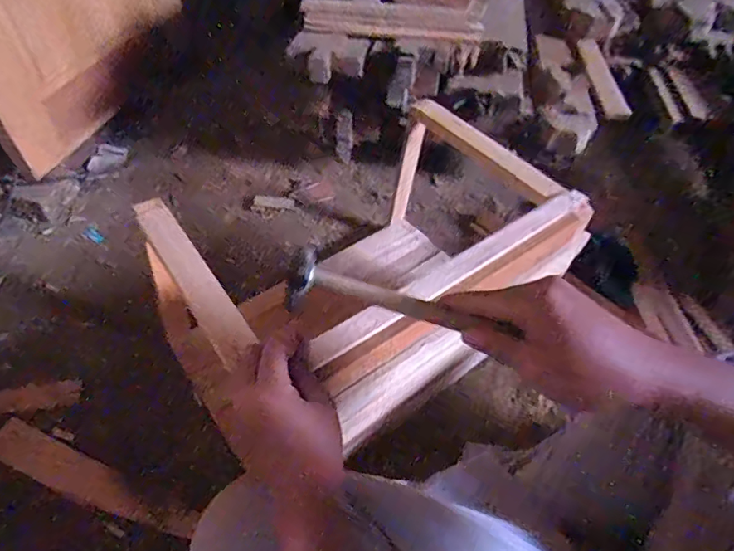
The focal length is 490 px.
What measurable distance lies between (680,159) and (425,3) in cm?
66.6

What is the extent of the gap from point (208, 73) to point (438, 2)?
586 mm

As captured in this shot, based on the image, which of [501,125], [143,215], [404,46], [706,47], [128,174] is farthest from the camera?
[706,47]

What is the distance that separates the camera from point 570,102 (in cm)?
110.5

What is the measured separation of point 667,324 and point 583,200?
0.386 metres

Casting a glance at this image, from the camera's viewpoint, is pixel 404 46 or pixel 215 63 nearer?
pixel 404 46

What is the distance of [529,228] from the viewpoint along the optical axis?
647 mm

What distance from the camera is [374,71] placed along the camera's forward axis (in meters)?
0.858

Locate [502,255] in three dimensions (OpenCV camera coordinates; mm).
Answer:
(161, -24, 610)

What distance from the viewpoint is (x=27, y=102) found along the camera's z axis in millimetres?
881

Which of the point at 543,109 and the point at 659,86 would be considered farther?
the point at 659,86

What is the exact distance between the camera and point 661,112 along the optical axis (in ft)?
3.958

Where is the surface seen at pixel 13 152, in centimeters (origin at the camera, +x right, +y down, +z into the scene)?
(-67.2, -23.5, 88.0)

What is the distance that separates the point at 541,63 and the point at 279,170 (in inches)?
24.15

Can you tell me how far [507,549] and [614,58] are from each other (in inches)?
44.49

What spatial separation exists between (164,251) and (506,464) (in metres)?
0.485

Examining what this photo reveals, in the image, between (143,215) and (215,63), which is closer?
(143,215)

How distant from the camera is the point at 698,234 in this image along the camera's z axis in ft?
3.838

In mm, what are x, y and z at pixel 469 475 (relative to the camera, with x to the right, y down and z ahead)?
(125, 246, 621)

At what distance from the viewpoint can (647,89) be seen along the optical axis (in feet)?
4.023

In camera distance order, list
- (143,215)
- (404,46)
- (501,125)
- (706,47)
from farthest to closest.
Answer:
(706,47) > (501,125) > (404,46) > (143,215)

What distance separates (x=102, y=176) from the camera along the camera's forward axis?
1040 millimetres

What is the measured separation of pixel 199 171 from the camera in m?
1.126
